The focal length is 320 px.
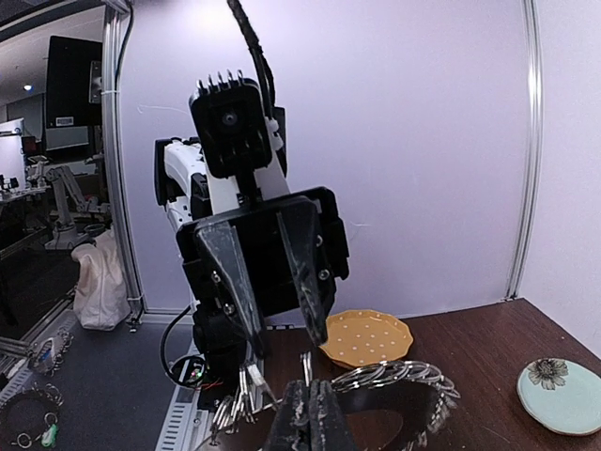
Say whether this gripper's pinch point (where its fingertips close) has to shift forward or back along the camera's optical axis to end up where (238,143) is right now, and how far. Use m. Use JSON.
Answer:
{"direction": "forward", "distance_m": 0.067}

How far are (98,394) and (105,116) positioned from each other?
551mm

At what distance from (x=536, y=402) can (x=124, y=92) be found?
0.991 meters

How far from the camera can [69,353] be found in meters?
0.514

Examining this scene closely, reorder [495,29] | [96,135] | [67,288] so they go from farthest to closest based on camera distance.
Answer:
[96,135]
[67,288]
[495,29]

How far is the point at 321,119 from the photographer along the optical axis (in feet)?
2.087

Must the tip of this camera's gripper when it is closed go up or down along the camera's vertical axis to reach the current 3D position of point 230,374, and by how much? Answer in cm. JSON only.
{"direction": "down", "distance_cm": 20.4}

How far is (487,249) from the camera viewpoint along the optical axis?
0.755m

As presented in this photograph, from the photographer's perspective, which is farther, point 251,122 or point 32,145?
point 32,145

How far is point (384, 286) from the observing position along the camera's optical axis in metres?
0.753

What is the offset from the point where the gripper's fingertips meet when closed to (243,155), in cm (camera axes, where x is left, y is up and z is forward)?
(3.3, 9.0, 7.0)

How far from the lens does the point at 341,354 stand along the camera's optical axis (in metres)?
0.571

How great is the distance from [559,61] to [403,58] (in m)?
0.423

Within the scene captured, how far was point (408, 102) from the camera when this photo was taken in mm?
637

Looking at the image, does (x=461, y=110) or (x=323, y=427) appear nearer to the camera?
(x=323, y=427)

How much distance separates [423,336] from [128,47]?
891 millimetres

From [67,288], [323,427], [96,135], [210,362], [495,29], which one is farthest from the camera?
[96,135]

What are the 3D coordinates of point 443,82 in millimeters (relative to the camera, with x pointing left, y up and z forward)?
(-314, 318, 626)

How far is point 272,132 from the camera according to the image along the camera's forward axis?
0.559 feet

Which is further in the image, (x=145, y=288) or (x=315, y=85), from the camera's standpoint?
(x=145, y=288)

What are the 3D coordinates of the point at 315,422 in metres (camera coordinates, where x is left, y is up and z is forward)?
(-0.003, -0.049, 0.068)

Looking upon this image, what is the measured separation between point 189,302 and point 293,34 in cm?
64.5

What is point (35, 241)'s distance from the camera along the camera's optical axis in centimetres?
302.3

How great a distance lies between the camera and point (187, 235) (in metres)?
0.177

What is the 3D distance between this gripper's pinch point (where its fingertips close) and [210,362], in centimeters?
46.6

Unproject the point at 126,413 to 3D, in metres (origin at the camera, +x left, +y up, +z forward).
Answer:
(0.291, -0.311, 0.400)

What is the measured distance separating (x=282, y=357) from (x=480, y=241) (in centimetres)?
57.0
